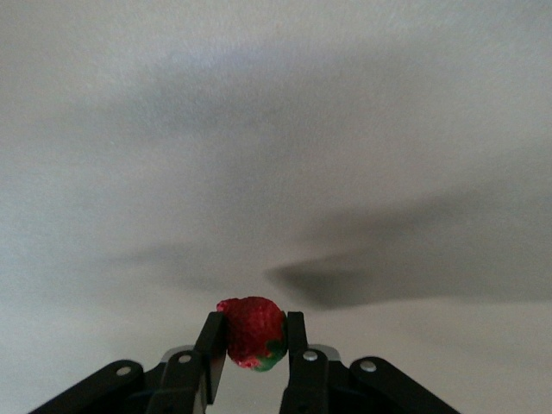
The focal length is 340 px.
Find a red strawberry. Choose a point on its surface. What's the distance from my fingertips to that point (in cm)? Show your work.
Where the fingertips would meet: pixel (256, 329), depth ~ 16.4 cm
Red strawberry: pixel (257, 344), depth ~ 14.5 cm
Ahead = object depth - fingertip depth = 14.5 - 16.4 = -1.9 cm
Right of the fingertips ~ 0.2 cm
Down from the fingertips ~ -0.1 cm
Total distance = sqrt(ahead**2 + right**2 + down**2) = sqrt((-1.9)**2 + 0.2**2 + (-0.1)**2) = 1.9 cm
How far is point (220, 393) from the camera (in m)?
0.251
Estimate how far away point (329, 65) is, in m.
0.129
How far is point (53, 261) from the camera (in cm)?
23.8
